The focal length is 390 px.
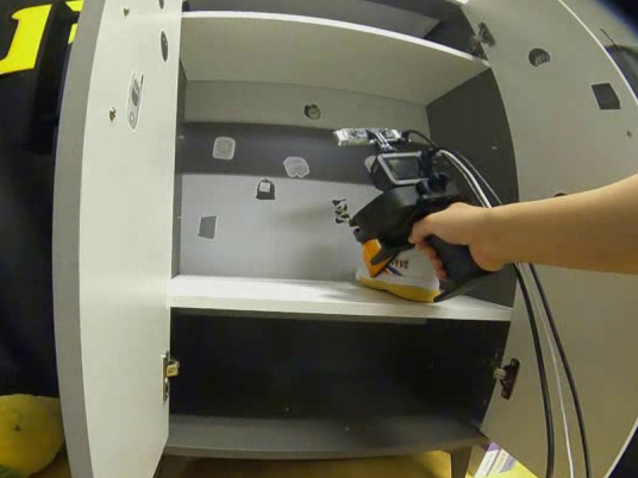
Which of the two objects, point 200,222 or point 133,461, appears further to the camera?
point 200,222

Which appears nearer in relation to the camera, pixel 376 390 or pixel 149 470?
pixel 149 470

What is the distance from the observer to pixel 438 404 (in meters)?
0.563

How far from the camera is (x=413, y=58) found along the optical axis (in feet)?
1.907

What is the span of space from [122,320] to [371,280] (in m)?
0.381

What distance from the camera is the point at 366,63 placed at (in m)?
0.619

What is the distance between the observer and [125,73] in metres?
0.205

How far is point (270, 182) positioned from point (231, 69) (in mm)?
258

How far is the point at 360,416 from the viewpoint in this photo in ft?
1.630

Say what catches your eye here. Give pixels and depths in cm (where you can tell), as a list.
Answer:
- shoe (401, 281): 48.3 cm
- yellow plush toy (8, 439): 29.9 cm
- cabinet (306, 46): 57.0 cm
- shelf (306, 294)

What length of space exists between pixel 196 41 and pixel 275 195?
34.5 cm

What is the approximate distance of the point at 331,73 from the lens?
2.190ft

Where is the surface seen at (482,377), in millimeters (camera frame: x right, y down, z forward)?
(272, 216, 523)

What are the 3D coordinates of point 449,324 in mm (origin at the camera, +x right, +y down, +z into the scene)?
(246, 157, 657)

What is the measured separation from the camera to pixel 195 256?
667mm

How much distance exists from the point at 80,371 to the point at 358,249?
63.2cm

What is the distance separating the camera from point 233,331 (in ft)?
2.153
